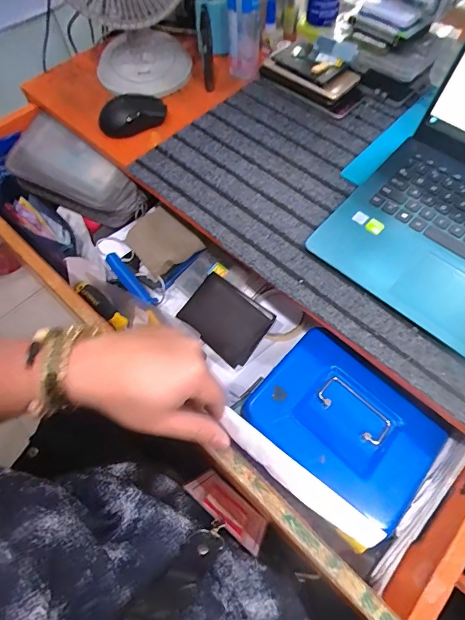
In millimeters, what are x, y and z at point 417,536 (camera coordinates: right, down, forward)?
(187, 230, 377)

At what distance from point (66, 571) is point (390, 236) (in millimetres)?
434

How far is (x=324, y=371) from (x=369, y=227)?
0.178 m

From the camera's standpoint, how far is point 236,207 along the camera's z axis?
0.482 meters

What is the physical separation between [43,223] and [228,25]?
44.4 centimetres

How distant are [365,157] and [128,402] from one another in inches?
17.46

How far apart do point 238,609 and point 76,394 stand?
218mm

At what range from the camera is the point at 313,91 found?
22.50 inches

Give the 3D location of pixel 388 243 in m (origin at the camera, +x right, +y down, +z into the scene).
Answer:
(0.180, -0.076, 0.429)

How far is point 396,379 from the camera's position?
0.379 m

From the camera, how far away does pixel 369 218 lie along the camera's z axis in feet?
1.459

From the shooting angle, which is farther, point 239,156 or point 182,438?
point 239,156

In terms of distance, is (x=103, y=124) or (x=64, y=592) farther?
(x=103, y=124)

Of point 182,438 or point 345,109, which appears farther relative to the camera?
point 345,109

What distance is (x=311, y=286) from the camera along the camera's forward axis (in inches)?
16.72

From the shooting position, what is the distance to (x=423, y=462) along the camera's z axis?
40.4 cm

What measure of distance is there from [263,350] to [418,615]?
0.331 meters

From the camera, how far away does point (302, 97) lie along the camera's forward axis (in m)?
0.576

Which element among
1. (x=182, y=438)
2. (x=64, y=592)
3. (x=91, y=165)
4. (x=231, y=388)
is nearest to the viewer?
(x=64, y=592)

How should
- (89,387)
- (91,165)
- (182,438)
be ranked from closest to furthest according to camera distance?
(89,387) → (182,438) → (91,165)

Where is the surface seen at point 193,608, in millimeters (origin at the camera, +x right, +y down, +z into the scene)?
(-30, 227, 283)

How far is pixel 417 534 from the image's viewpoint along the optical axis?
377 mm

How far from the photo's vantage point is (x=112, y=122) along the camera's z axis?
0.533 m
